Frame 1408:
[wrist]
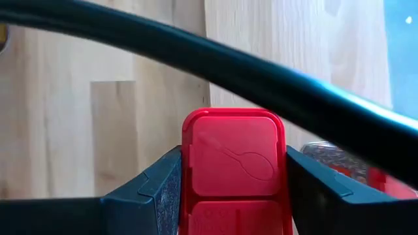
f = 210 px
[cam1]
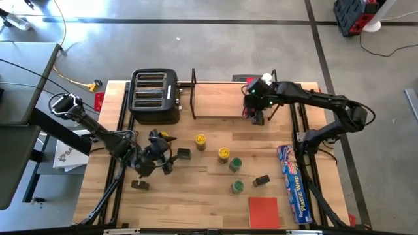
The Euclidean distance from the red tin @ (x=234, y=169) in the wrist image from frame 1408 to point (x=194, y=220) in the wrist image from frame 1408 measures 27 mm.
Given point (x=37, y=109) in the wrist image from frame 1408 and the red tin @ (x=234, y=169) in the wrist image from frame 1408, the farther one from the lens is point (x=37, y=109) in the wrist image from frame 1408.
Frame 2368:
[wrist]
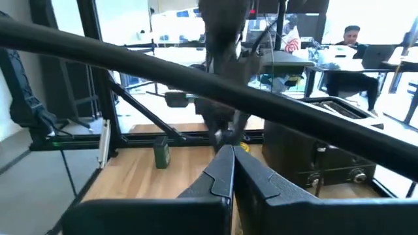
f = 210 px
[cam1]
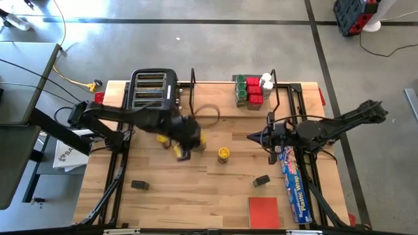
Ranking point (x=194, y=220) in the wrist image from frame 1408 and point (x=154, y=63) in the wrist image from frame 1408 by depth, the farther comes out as point (x=154, y=63) in the wrist image from frame 1408.
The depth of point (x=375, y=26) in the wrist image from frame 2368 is 2786 mm.
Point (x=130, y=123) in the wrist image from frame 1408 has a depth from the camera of 222 mm.
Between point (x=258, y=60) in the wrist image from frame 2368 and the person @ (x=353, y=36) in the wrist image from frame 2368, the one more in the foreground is point (x=258, y=60) in the wrist image from frame 2368.
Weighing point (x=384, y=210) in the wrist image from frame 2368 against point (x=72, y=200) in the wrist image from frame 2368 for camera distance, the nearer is point (x=384, y=210) in the wrist image from frame 2368.
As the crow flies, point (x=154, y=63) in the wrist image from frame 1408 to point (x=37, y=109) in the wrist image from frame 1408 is 123 mm.
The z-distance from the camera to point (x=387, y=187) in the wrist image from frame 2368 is 503 mm.
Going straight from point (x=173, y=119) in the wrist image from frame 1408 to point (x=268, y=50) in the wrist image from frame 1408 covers 120 mm.
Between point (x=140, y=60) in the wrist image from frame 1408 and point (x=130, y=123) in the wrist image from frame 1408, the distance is 68 mm.
